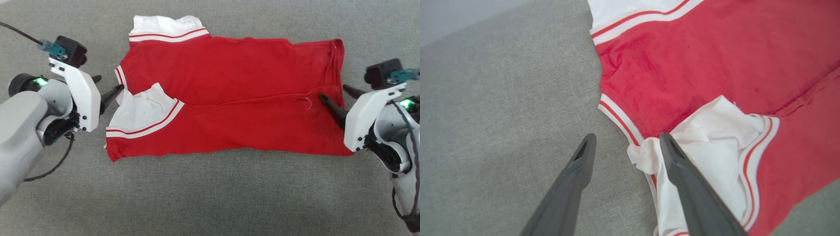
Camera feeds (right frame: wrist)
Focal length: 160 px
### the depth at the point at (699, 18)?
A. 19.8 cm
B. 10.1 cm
A.

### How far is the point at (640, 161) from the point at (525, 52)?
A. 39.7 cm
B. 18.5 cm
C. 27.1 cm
B.

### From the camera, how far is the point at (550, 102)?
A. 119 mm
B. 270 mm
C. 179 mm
C.

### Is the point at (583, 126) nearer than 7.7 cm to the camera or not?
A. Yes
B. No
B.

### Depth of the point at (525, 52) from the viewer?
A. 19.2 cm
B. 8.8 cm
A.

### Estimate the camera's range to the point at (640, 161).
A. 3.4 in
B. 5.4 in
B.

